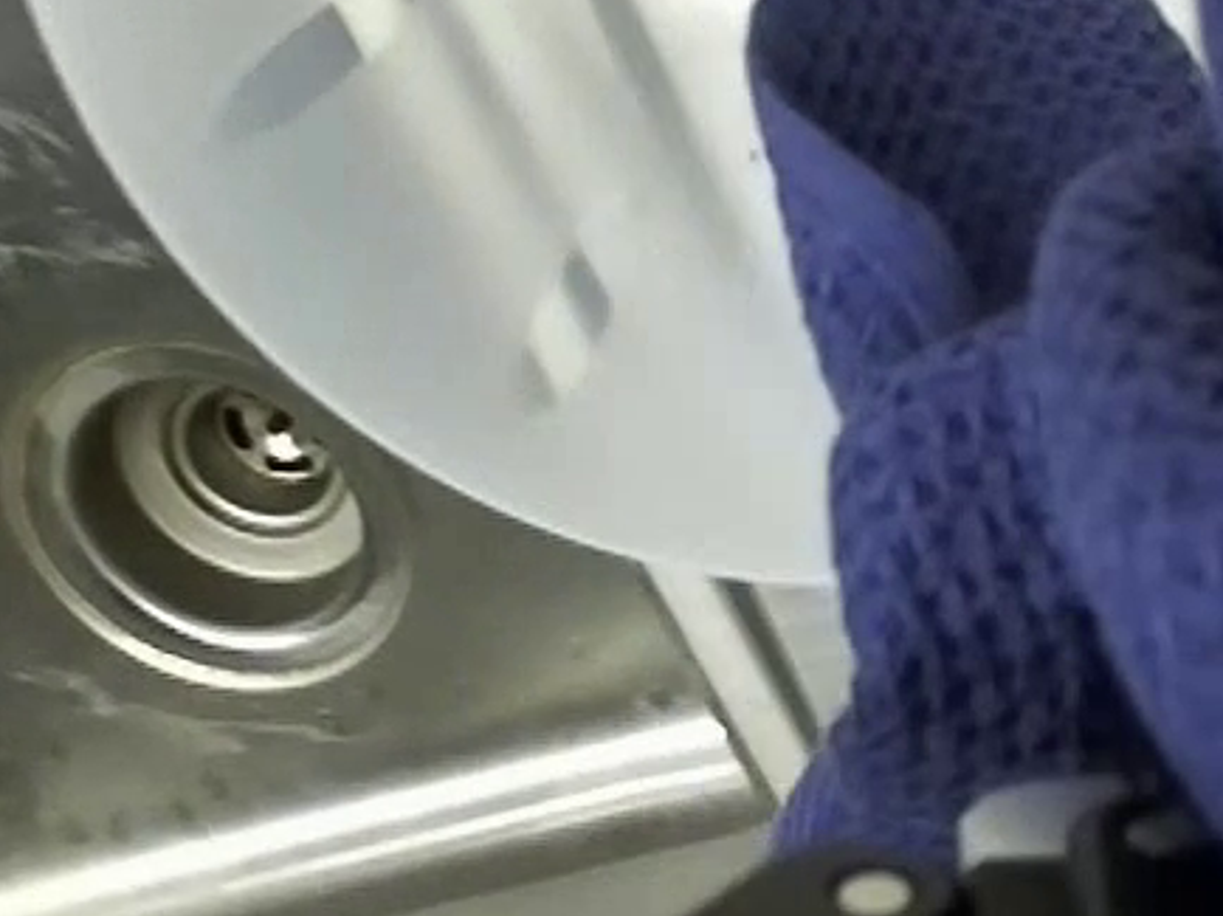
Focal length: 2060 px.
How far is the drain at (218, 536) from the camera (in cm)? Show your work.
Actual size ~ 11.4 cm
Opposite edges: (32, 401), (371, 648)
Apparent size = sqrt((371 - 32)**2 + (648 - 401)**2) = 419 px
Distance from the camera = focal length * actual size / apparent size = 2060 * 11.4 / 419 = 56.0 cm
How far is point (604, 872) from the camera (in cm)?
56.8
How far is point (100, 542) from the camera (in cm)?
58.0
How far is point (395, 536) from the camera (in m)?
0.556
